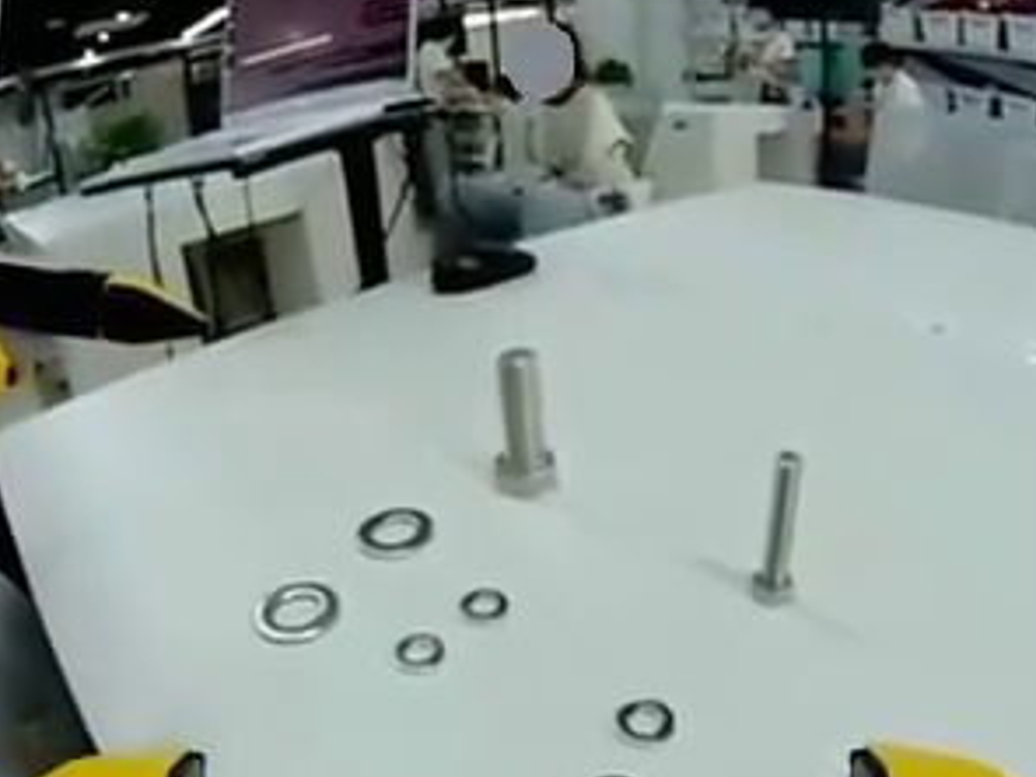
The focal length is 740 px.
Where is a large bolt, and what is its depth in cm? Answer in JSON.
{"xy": [526, 467], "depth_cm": 35.2}
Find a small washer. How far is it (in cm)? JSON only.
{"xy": [299, 614], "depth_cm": 28.7}
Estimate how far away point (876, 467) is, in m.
0.34
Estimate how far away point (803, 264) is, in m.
0.69
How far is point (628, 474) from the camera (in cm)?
36.1
